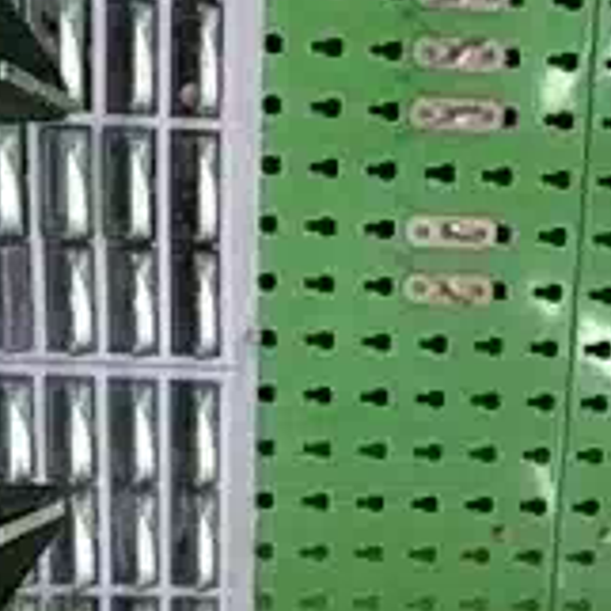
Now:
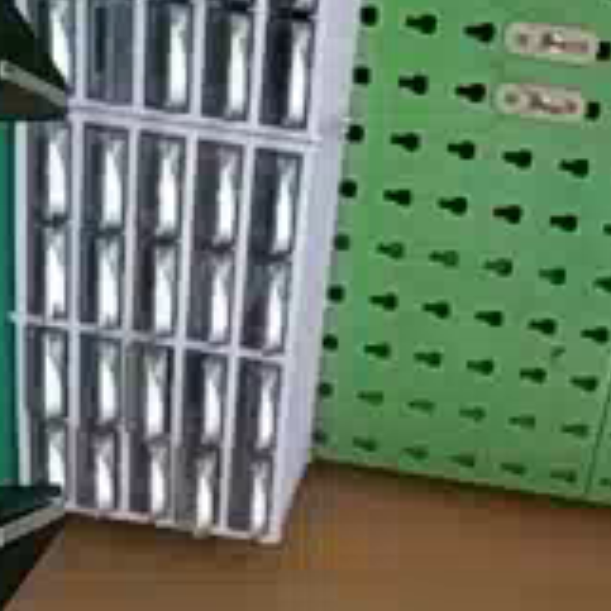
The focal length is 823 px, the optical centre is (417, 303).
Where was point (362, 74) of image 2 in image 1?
[267, 279]
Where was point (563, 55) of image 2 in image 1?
[463, 242]
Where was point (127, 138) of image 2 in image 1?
[31, 384]
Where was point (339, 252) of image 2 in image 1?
[264, 458]
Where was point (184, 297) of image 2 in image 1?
[105, 541]
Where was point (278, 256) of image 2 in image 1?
[204, 486]
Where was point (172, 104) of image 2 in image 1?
[78, 345]
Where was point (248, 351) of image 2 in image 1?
[180, 588]
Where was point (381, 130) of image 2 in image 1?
[293, 333]
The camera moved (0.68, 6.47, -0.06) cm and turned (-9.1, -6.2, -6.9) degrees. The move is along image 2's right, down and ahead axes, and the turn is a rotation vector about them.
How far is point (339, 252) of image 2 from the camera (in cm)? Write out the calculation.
Match in image 1: (264, 458)
Lens distortion: small
Corrected for the turn = (264, 458) rotated by (9.1, 6.2, 6.9) degrees = (347, 311)
Shift in y = 311 - 252 = 59 px
Pixels from centre = 311 - 303 = 8 px
Depth = (focal length * move down - pixels from centre * move ahead) / shift = (823 * 6.47 - 8 * (-0.06)) / 59 = (5324.81 - (-0.48)) / 59 = 5325.29 / 59 = 90.3 cm
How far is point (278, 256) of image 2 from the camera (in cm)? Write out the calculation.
Match in image 1: (204, 486)
Lens distortion: small
Corrected for the turn = (204, 486) rotated by (9.1, 6.2, 6.9) degrees = (288, 330)
Shift in y = 330 - 256 = 74 px
Pixels from centre = 330 - 303 = 27 px
Depth = (focal length * move down - pixels from centre * move ahead) / shift = (823 * 6.47 - 27 * (-0.06)) / 74 = (5324.81 - (-1.62)) / 74 = 5326.43 / 74 = 72.0 cm
